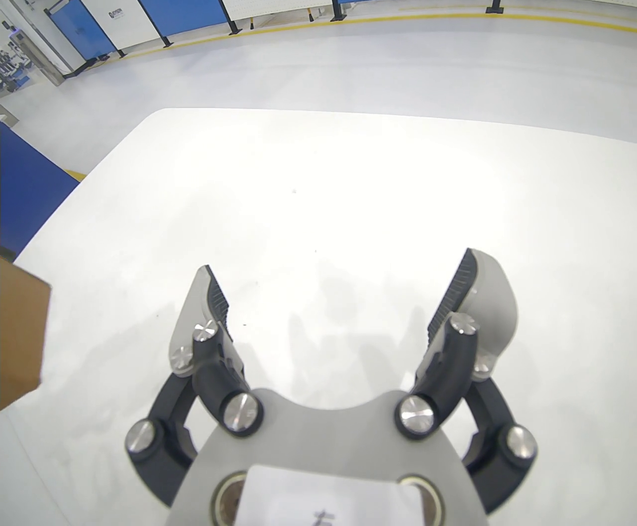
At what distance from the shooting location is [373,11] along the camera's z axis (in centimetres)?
221.7

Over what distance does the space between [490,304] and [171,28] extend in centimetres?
506.0

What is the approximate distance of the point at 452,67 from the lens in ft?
5.06

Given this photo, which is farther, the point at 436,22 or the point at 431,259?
the point at 436,22

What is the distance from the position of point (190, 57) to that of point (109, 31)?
2.22m

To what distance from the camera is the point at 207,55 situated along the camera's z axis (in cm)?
270.3

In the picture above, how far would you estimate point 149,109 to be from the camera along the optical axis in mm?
2289

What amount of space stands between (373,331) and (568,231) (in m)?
0.22

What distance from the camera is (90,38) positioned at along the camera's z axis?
3.50m

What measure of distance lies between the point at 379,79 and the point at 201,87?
175.1 centimetres

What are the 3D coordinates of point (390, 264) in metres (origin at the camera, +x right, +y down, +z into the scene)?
(0.070, 0.013, 0.255)

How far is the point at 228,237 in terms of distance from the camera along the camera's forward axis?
0.32 m

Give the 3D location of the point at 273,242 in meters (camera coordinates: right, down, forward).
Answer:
(-0.064, -0.013, 0.301)

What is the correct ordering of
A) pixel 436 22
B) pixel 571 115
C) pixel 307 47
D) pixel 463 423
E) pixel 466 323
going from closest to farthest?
1. pixel 466 323
2. pixel 463 423
3. pixel 571 115
4. pixel 436 22
5. pixel 307 47

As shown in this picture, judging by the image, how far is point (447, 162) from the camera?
1.012 feet

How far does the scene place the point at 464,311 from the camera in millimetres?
79

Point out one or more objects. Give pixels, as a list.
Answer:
- carton [21, 338]

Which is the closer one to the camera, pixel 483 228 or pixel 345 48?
pixel 483 228
